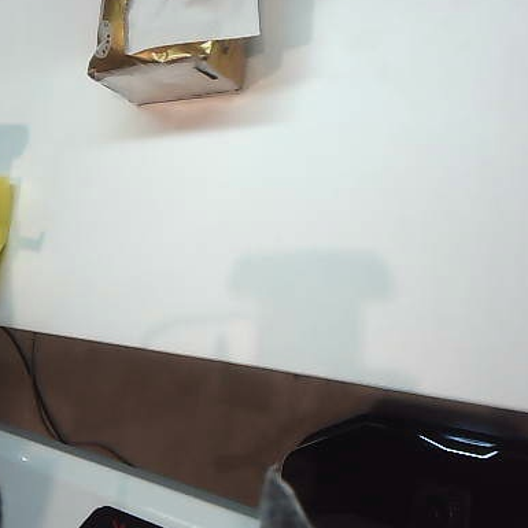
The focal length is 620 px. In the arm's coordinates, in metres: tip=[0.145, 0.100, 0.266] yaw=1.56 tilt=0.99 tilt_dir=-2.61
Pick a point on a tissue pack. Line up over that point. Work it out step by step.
Tissue pack: at (195, 67)
Going straight down, the gripper lands at: (517, 437)
Error right in the image ≈ -0.149 m
Error up in the image ≈ 0.211 m
Image right, in the arm's axes = (cos(yaw), sin(yaw)) = (cos(1.56), sin(1.56)) = (0.011, 1.000)
Image up, in the arm's axes = (-sin(yaw), cos(yaw)) = (-1.000, 0.011)
Move = error right * image right + error up * image up = -0.149 * (0.011, 1.000) + 0.211 * (-1.000, 0.011) = (-0.213, -0.147) m
Target = tip + move = (0.145, 0.100) + (-0.213, -0.147) = (-0.068, -0.047) m
Length of the move = sqrt((-0.213)^2 + (-0.147)^2) = 0.259 m
Lined up already (within 0.02 m)? 0.259 >= 0.02, so no
